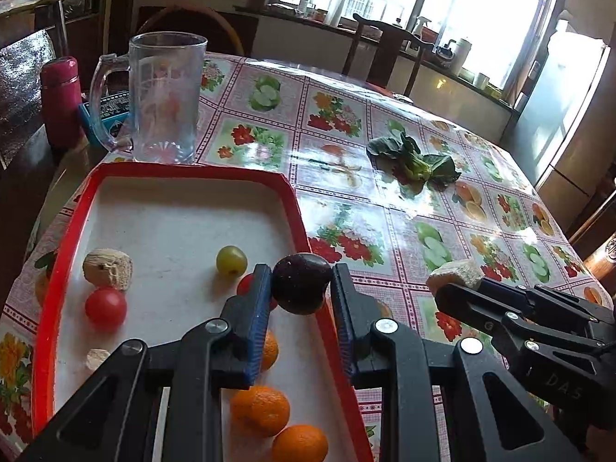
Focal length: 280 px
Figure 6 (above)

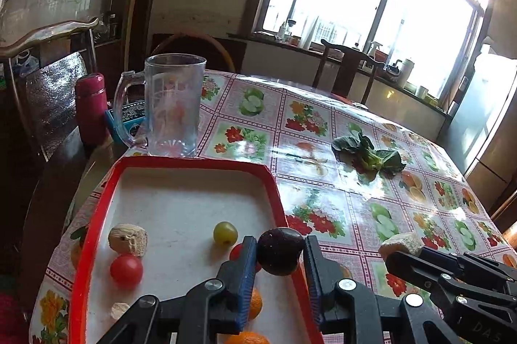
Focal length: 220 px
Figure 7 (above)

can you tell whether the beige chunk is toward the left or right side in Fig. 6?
left

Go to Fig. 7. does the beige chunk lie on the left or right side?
left

